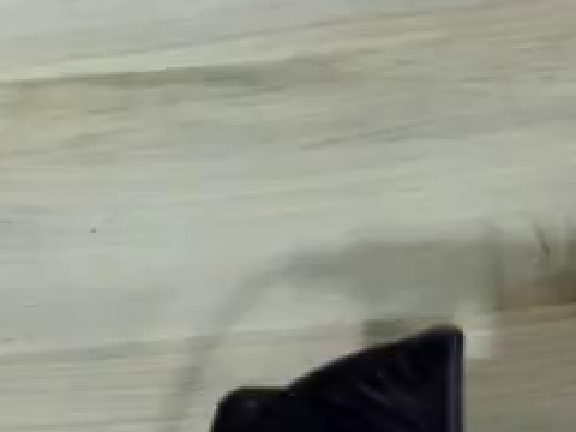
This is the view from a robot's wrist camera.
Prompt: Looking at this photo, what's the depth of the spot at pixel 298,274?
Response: Approximately 45.0 cm.

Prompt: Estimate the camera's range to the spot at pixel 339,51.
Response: Approximately 46.3 cm.

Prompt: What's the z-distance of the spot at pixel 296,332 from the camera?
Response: Approximately 44.5 cm.

